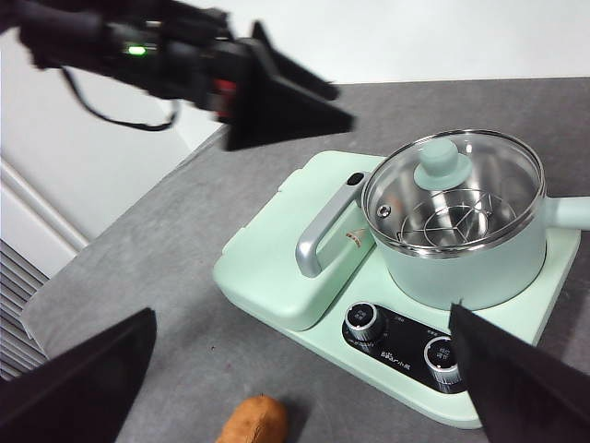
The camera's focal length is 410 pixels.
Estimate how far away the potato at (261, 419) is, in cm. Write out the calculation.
Physical span ~ 5.7 cm
Edge pixels: (229, 419), (287, 419)
Apparent span = 287 - 229 = 58 px
Depth = focal length * physical span / apparent span = 410 * 5.7 / 58 = 40.3 cm
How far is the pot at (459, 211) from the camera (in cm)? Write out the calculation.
Physical span ~ 16.9 cm
Edge pixels: (393, 279), (533, 151)
Apparent span = sqrt((533 - 393)**2 + (279 - 151)**2) = 190 px
Depth = focal length * physical span / apparent span = 410 * 16.9 / 190 = 36.5 cm
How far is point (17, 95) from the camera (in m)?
1.218
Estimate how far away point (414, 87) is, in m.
0.819
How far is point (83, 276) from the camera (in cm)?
79.5
